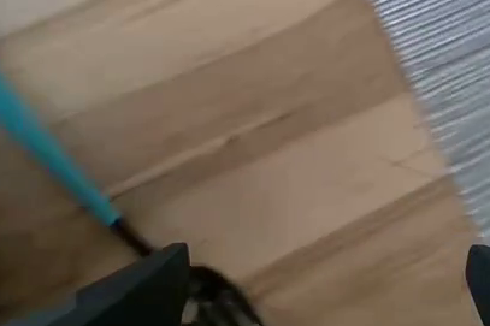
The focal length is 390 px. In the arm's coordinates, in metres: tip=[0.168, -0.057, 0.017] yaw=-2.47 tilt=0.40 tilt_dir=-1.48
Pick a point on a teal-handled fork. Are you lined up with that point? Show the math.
Teal-handled fork: pixel (21, 129)
Spot straight below the gripper: (312, 251)
Error right in the image: about -0.092 m
Error up in the image: about 0.041 m
Image right, in the arm's axes = (cos(yaw), sin(yaw)) = (cos(-2.47), sin(-2.47)) = (-0.783, -0.622)
Image up, in the arm's axes = (-sin(yaw), cos(yaw)) = (0.622, -0.783)
Move = error right * image right + error up * image up = -0.092 * (-0.783, -0.622) + 0.041 * (0.622, -0.783) = (0.098, 0.025) m
Target = tip + move = (0.168, -0.057) + (0.098, 0.025) = (0.266, -0.032) m
Length of the move = sqrt(0.098^2 + 0.025^2) = 0.101 m
Lined up (within 0.02 m)? 0.101 >= 0.02, so no
